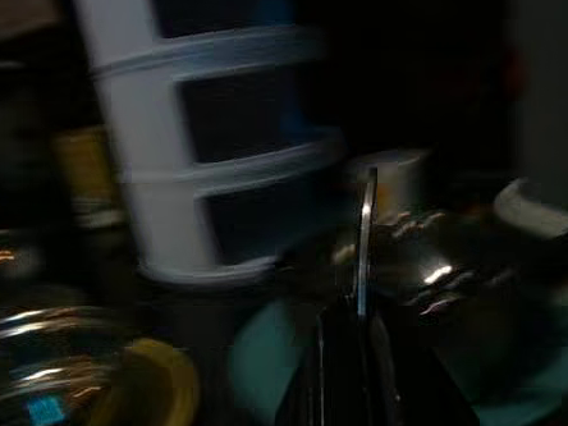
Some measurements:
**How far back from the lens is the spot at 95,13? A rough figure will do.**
about 19 inches

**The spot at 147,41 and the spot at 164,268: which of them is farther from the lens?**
the spot at 164,268

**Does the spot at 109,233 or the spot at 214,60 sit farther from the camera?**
the spot at 109,233

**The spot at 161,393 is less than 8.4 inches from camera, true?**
no

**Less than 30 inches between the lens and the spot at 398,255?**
yes

